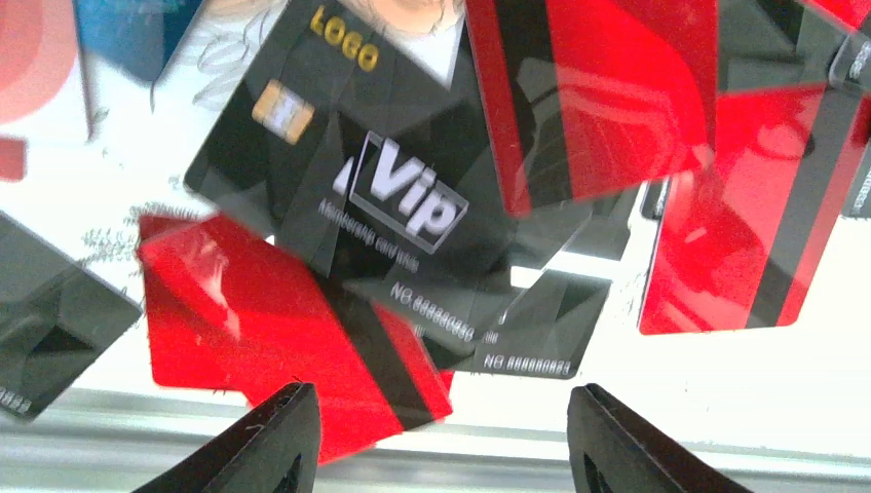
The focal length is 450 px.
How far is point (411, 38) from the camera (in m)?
0.096
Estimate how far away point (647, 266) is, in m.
0.126
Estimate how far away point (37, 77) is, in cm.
9.0
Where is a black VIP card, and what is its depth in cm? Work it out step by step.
Position in the image: (343, 161)
Edge pixels: (249, 69), (553, 253)
Apparent size = √((553 − 249)² + (253 − 69)²) = 355 px
True size ≈ 8.6 cm
Depth = focal length × true size / apparent size = 450 × 8.6 / 355 = 10.9 cm
